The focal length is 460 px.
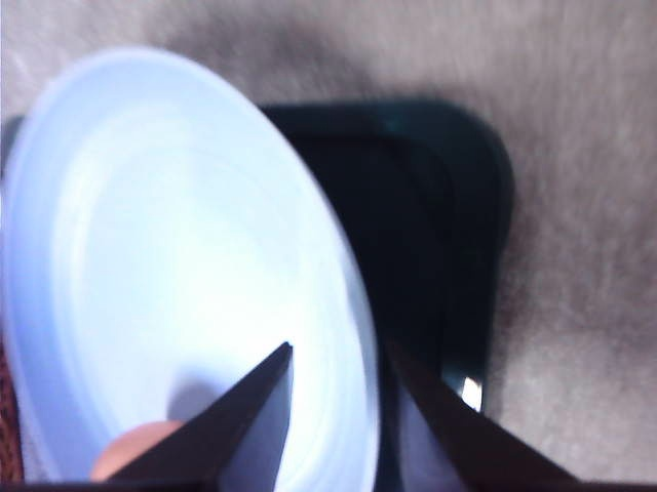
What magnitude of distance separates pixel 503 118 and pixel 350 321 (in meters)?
0.068

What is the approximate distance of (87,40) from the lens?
0.204m

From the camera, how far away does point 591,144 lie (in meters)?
0.107

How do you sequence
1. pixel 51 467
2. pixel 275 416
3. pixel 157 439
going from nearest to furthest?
pixel 275 416 → pixel 157 439 → pixel 51 467

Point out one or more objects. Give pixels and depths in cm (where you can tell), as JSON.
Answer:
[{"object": "light-blue plate", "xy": [154, 236], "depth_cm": 18.7}, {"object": "black tray", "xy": [431, 247], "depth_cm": 12.7}, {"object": "brownish-pink egg", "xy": [132, 455]}]

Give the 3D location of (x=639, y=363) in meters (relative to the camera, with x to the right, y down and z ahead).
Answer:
(0.070, 0.028, 0.109)

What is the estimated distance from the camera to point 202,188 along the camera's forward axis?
0.547ft

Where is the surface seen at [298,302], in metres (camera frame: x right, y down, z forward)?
(-0.013, 0.019, 0.151)

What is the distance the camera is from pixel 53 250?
21.4 centimetres

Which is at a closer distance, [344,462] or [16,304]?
[344,462]

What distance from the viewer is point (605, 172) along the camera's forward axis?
107 mm

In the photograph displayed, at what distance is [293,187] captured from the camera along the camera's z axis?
141 millimetres

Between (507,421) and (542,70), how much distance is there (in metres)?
0.091

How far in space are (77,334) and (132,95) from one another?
0.127m

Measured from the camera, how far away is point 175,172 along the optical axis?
171mm

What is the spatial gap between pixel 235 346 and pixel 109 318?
78 mm

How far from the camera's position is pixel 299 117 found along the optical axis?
5.58 inches
